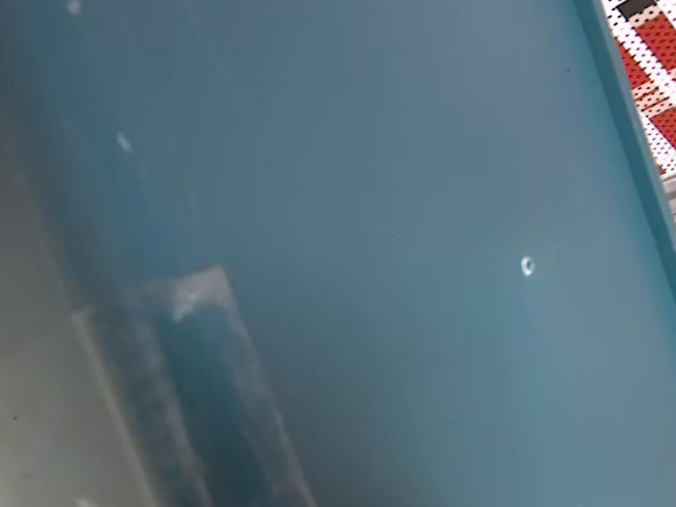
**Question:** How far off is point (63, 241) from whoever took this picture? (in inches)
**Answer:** approx. 2.4 inches

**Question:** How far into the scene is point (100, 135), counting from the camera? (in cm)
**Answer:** approx. 6.4 centimetres

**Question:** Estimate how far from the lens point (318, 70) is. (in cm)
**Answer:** approx. 10.0 centimetres

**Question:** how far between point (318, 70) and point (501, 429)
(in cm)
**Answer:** approx. 6.6 centimetres

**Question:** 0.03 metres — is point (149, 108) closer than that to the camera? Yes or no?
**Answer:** no

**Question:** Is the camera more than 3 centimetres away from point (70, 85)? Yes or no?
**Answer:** yes

